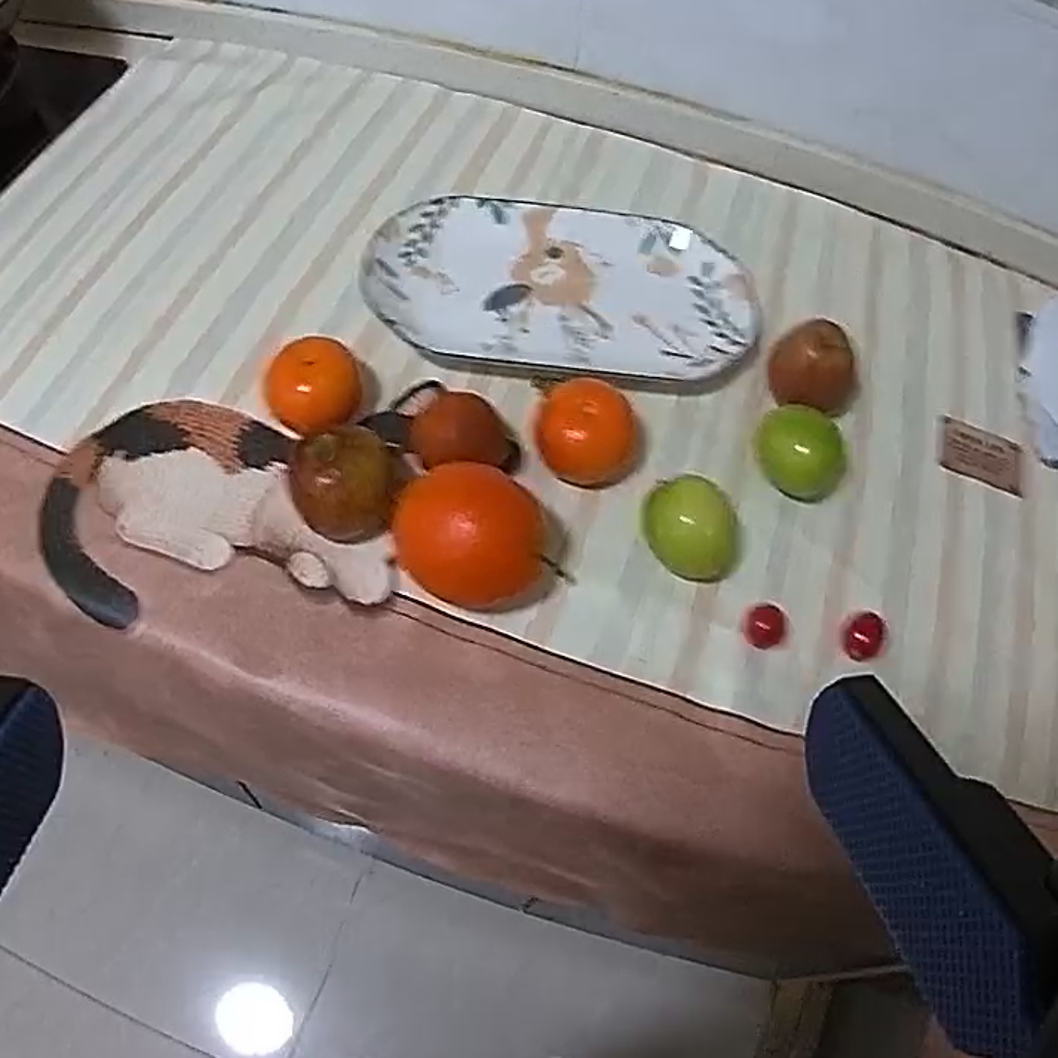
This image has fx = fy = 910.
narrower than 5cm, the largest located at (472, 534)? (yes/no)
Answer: No
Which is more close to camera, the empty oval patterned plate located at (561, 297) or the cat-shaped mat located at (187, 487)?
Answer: cat-shaped mat
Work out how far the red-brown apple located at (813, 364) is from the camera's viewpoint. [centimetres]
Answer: 55.2
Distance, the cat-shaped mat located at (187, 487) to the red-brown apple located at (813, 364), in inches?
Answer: 16.0
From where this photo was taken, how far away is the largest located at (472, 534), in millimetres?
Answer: 467
